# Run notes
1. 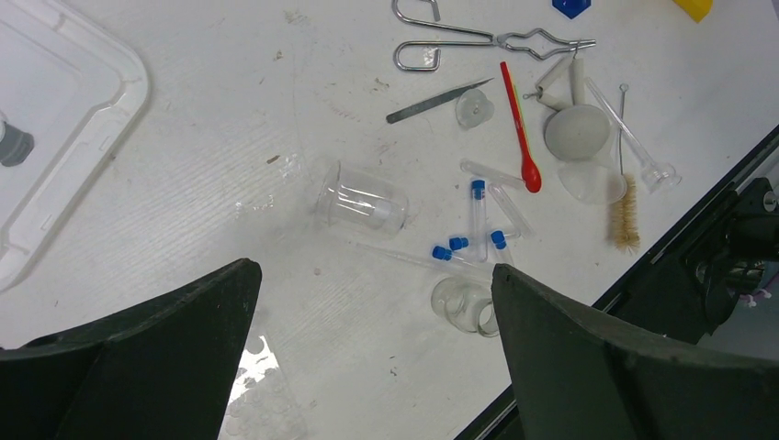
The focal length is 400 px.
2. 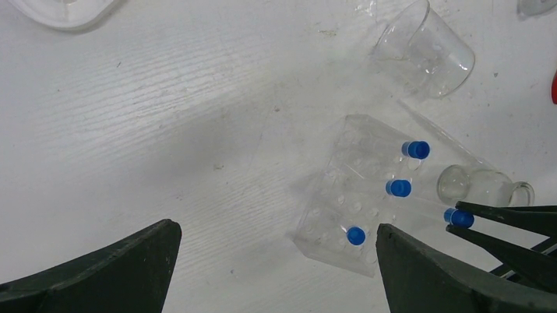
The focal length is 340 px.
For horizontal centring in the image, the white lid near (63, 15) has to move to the right.
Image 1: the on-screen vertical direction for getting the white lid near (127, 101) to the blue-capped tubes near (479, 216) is down
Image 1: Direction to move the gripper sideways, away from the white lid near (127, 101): right.
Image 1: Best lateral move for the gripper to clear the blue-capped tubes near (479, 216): left.
